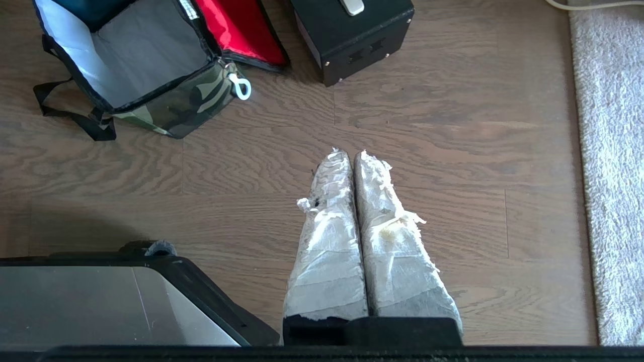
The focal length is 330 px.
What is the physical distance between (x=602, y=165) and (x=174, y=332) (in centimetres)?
76.4

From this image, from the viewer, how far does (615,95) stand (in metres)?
0.606

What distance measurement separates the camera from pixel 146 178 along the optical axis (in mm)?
649

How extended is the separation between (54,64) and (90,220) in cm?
34.4

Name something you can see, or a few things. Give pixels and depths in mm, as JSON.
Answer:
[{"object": "rug", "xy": [609, 166], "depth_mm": 601}]

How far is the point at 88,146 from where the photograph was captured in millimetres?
663

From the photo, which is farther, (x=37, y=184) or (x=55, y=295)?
(x=37, y=184)

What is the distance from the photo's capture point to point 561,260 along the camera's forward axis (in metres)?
0.594

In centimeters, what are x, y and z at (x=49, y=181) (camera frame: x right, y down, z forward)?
(-55.2, -0.3, 66.1)

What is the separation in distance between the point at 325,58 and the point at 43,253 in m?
0.668

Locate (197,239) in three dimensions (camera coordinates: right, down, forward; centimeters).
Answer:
(-23.9, 11.0, 63.2)

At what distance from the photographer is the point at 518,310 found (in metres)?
0.591

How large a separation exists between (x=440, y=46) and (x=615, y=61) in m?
0.326

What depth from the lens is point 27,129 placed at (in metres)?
0.674

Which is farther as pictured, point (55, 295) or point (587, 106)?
point (587, 106)

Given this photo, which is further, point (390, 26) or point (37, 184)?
point (37, 184)

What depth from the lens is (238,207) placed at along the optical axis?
633mm

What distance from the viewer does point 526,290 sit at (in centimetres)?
59.3
